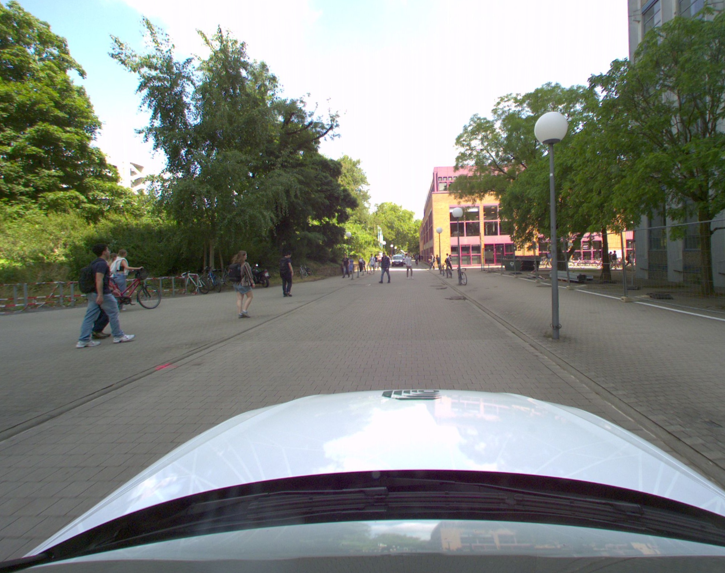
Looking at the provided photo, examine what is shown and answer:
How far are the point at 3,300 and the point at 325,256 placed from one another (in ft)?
64.1

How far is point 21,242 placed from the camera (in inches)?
604

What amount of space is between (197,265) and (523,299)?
1549 cm

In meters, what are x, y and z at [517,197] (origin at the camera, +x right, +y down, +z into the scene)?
(8.75, -4.93, 18.45)

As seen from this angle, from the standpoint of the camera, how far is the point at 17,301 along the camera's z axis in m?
11.9

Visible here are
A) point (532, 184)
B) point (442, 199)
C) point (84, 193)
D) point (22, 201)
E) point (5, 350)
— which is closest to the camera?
point (5, 350)

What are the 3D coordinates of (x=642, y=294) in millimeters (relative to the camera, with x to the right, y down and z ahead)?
(7805, 247, 8899)

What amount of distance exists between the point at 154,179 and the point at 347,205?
14361mm

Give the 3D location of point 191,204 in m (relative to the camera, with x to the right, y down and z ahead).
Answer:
(-6.78, -3.32, 14.95)

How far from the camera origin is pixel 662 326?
19.4 ft

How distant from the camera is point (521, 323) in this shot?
7.28 m

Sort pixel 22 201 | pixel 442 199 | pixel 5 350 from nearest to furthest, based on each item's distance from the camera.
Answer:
pixel 5 350
pixel 22 201
pixel 442 199

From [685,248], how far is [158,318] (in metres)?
23.4

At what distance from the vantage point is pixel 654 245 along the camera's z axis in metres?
19.0

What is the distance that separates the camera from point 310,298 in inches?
546

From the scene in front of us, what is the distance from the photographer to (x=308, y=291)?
1672 cm

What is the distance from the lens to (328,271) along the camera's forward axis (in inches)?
1185

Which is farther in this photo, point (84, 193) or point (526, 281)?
point (84, 193)

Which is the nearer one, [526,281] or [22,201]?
[526,281]

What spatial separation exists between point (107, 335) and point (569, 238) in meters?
15.8

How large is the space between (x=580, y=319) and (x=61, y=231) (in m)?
21.2

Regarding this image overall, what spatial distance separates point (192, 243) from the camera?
64.3 feet

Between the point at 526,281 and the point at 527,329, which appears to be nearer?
the point at 527,329
